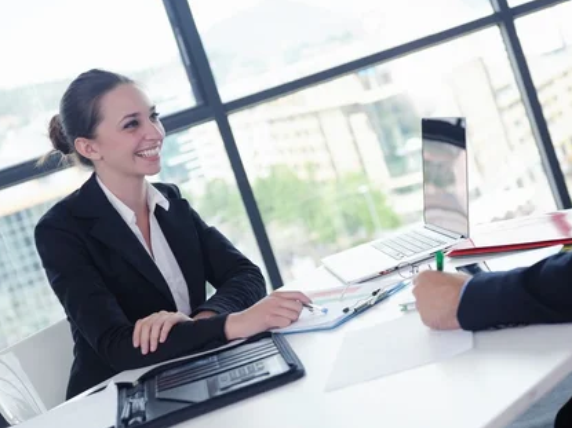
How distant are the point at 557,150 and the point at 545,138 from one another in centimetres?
11

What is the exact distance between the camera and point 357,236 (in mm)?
4085

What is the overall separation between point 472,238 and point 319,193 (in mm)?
1974

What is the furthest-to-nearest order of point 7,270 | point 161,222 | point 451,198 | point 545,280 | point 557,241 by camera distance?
point 7,270
point 161,222
point 451,198
point 557,241
point 545,280

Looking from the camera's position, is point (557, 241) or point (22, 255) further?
point (22, 255)

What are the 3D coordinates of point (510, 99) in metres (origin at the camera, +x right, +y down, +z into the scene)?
(1.08, -0.55, 4.17)

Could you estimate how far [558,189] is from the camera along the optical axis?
13.6 ft

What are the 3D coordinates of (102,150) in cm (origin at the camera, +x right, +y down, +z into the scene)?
(-54, -19, 258)

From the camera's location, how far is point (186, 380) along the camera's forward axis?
1623mm

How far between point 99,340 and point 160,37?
84.0 inches

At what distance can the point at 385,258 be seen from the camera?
2240 millimetres

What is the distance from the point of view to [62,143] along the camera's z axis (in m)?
2.68

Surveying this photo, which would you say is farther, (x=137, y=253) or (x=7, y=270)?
(x=7, y=270)

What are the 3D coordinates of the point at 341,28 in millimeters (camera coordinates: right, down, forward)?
(256, -866, 4061)

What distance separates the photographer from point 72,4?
3840 millimetres

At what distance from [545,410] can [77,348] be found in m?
1.47

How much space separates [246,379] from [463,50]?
2.98 m

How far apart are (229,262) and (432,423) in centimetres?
149

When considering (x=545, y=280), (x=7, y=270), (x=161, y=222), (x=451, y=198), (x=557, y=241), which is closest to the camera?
(x=545, y=280)

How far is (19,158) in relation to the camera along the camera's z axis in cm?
381

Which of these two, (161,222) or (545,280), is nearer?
(545,280)

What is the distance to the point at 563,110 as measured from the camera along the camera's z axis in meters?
4.20

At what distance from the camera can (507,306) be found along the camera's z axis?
135 centimetres
